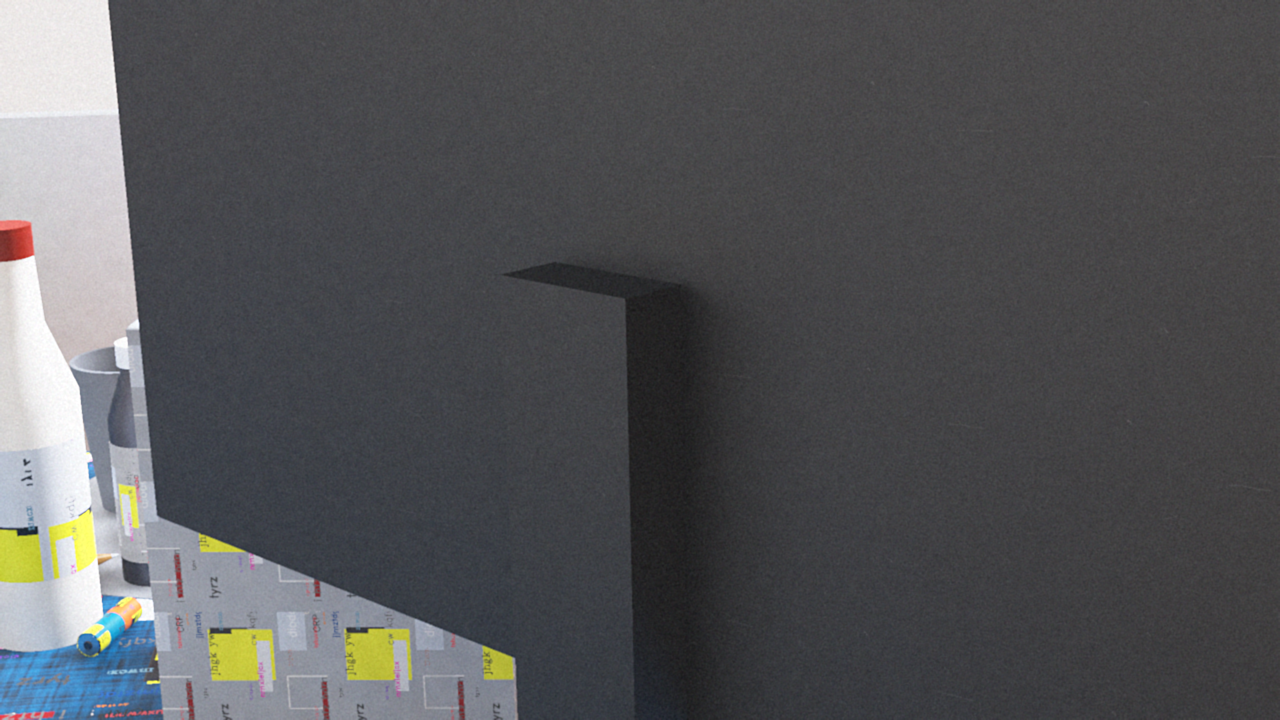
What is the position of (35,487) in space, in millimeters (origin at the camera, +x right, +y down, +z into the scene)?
(-323, 68, 951)

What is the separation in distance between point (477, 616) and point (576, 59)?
0.214 meters

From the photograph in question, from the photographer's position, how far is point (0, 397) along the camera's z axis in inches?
36.90

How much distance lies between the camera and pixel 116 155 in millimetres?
3438

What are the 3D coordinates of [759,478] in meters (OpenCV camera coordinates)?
(0.036, 0.036, 0.542)

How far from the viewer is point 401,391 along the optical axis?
2.148 feet

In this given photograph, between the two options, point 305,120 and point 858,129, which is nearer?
point 858,129

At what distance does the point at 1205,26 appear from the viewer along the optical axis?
417 millimetres

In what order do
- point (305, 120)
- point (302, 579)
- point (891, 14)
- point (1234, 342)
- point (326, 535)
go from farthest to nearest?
point (302, 579) → point (326, 535) → point (305, 120) → point (891, 14) → point (1234, 342)

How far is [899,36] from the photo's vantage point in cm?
47.5

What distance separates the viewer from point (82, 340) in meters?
3.521

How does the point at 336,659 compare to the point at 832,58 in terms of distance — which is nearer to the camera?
the point at 832,58

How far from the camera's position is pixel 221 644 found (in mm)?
858

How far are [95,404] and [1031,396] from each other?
0.825m

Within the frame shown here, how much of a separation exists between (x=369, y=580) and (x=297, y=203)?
0.488 feet

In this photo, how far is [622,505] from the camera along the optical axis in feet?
1.796

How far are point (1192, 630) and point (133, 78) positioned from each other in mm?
487
